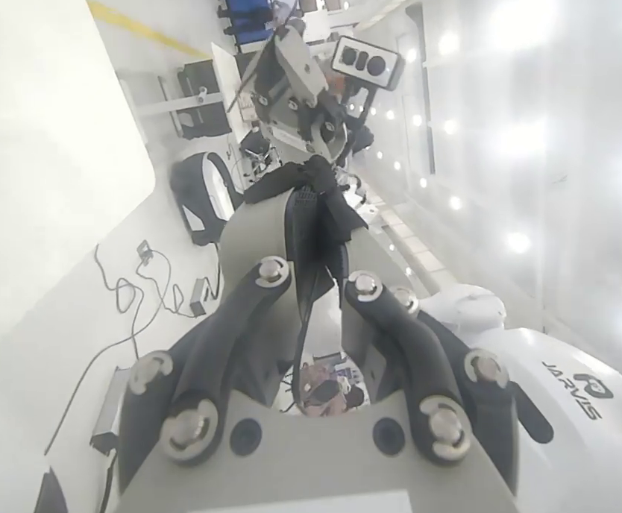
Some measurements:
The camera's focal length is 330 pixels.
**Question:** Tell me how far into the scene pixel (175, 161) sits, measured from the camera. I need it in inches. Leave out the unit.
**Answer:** 97.3

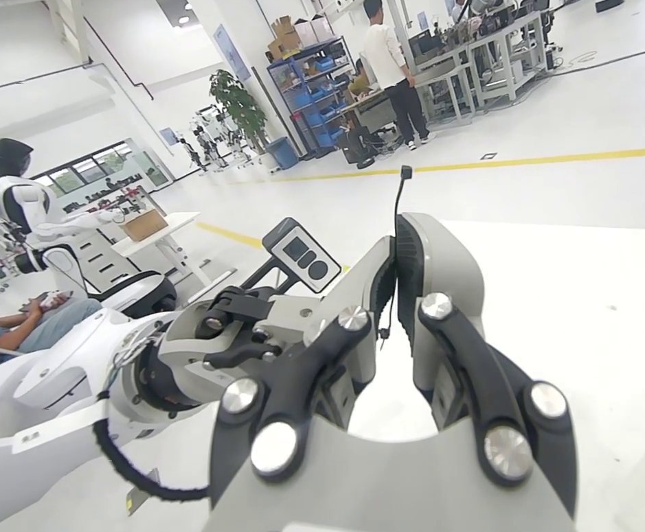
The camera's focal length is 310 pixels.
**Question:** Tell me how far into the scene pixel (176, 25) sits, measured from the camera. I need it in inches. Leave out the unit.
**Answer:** 240.2

